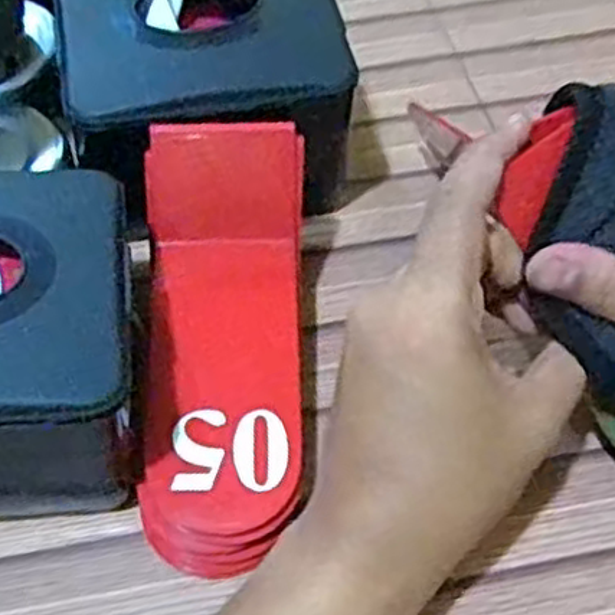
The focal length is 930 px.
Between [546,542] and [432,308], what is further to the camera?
[546,542]

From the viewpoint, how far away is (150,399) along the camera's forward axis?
0.361 metres

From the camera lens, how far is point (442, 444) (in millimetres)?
304

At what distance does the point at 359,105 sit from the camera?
0.531 m

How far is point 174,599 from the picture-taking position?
0.343 metres

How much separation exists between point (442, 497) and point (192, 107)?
8.08 inches

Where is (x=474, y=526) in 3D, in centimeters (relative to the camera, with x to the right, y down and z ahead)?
(5.5, 7.3, 30.9)

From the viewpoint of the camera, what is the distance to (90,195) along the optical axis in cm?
36.1

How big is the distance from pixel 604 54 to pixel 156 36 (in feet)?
0.905

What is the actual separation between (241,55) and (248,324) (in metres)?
0.124

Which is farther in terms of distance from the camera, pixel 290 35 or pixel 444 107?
pixel 444 107

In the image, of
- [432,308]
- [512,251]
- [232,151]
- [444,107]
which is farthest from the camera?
[444,107]

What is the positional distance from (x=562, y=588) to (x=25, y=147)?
0.980 feet

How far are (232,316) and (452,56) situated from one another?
239 millimetres

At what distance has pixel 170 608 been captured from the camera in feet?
1.118

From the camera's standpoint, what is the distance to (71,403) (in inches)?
12.20

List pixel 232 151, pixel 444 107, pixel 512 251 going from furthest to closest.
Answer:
pixel 444 107 → pixel 232 151 → pixel 512 251

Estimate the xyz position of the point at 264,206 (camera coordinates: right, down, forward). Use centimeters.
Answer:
(-1.9, -4.3, 39.6)

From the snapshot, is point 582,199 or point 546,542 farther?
point 546,542

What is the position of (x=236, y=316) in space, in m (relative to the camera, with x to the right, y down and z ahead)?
(-0.029, 0.004, 0.383)

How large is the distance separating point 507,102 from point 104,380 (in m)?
0.305

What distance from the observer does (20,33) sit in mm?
452

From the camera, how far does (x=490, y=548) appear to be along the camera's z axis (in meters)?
0.360
